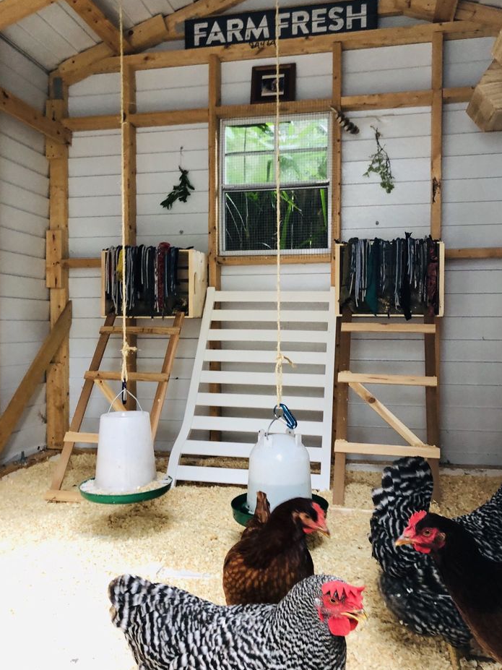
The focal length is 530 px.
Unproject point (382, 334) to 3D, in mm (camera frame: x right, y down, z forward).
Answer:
(1137, -6, 4595)

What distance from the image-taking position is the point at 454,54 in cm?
442

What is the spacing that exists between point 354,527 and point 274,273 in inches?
92.4

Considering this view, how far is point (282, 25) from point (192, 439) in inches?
145

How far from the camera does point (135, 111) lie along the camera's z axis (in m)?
4.96

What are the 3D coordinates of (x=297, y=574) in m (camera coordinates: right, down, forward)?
(0.16, 0.83, 1.84)

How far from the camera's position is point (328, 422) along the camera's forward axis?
3931mm

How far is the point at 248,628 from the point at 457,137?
4.24 m

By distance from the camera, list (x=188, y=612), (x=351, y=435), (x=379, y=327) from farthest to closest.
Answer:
(x=351, y=435)
(x=379, y=327)
(x=188, y=612)

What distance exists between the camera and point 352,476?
14.2 feet

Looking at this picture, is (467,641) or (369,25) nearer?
(467,641)

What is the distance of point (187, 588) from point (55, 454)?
2.85 meters

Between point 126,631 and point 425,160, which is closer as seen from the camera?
point 126,631

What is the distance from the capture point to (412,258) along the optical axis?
156 inches

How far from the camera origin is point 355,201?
4.62 metres

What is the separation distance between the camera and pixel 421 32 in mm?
4380

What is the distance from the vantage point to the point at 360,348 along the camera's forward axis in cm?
462

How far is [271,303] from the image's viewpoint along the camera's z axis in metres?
4.75

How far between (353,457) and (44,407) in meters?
2.89

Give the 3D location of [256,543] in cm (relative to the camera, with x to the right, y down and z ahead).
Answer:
(2, 77, 195)

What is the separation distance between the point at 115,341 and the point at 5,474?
4.79ft

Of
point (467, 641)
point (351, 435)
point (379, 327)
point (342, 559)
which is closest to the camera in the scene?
point (467, 641)

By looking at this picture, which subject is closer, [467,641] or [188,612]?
[188,612]
